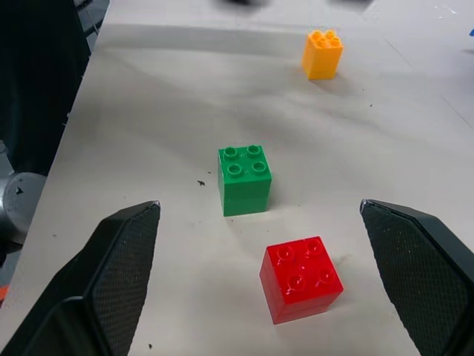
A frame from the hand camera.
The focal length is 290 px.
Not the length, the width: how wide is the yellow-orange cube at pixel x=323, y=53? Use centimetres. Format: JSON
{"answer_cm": 3.8}
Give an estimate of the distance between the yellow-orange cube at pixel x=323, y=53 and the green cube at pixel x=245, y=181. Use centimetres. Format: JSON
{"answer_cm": 19.0}
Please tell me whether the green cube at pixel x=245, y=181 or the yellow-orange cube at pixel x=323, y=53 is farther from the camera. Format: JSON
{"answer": "yellow-orange cube"}
